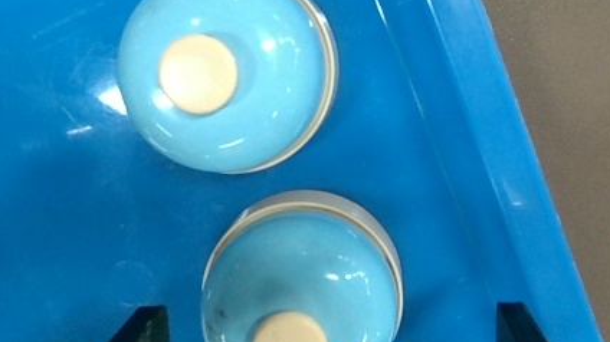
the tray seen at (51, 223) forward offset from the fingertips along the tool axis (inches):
1.1
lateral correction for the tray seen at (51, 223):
left
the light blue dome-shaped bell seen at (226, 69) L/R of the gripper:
left
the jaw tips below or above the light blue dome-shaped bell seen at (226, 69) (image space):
below
